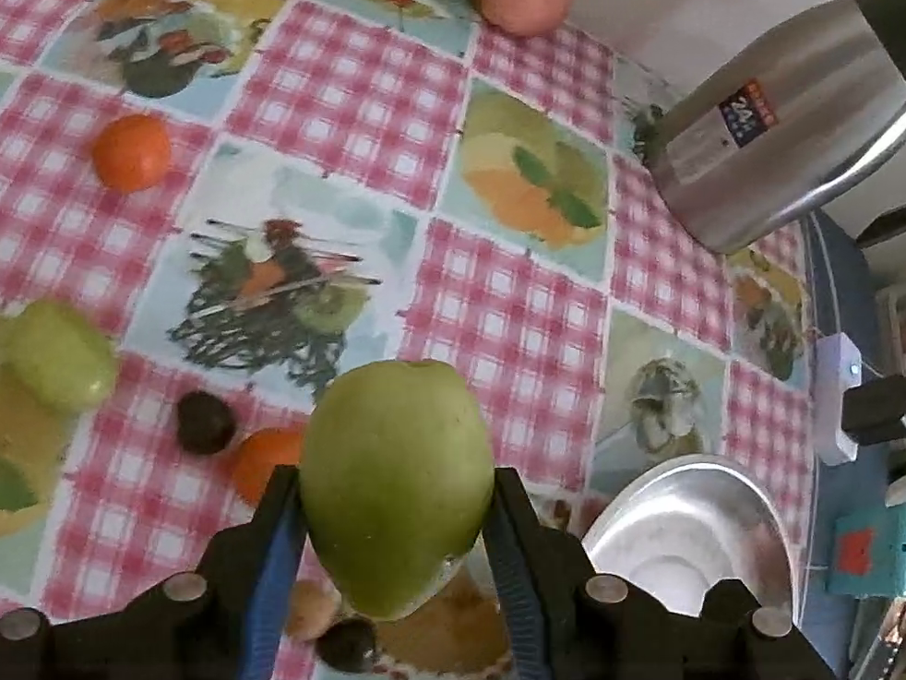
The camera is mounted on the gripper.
Operator: Going from the bottom of the image toward the top, which do you get to later: the large green fruit located at (x=398, y=476) or the steel thermos jug?
A. the steel thermos jug
B. the large green fruit
Robot: A
Operator: Would pushing the large green fruit located at (x=398, y=476) away from the dark fruit located at (x=206, y=423) send it rightward in this image?
A. yes
B. no
Robot: A
Operator: Is a rightward sweep from the image centre the one that risks meeting the steel thermos jug?
A. no
B. yes
Robot: B
Operator: If the large green fruit located at (x=398, y=476) were put where the steel thermos jug is and the steel thermos jug where the large green fruit located at (x=398, y=476) is, would the steel thermos jug be moving away from the camera?
A. no
B. yes
Robot: A
Operator: Where would you grab the steel thermos jug, its left or right side, to pull it out toward the nearest side edge of the image?
A. left
B. right
Robot: B
Operator: Suppose a depth sensor read the dark fruit located at (x=206, y=423) as exactly as far away as the large green fruit located at (x=398, y=476), and the reading for the large green fruit located at (x=398, y=476) was accurate. Was the reading for the dark fruit located at (x=206, y=423) too low or too high?
A. too high
B. too low
Robot: B
